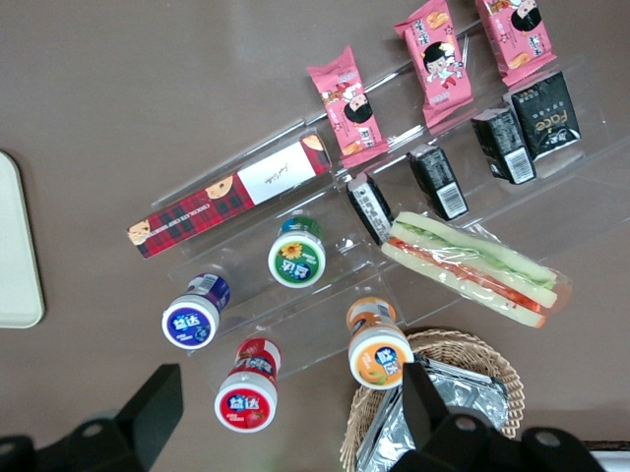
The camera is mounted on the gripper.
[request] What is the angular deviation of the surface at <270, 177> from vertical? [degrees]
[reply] 87°
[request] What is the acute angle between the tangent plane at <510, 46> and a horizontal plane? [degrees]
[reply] 2°
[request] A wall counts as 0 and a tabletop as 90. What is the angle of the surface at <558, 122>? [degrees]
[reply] 85°
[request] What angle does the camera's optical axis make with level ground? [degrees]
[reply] 74°
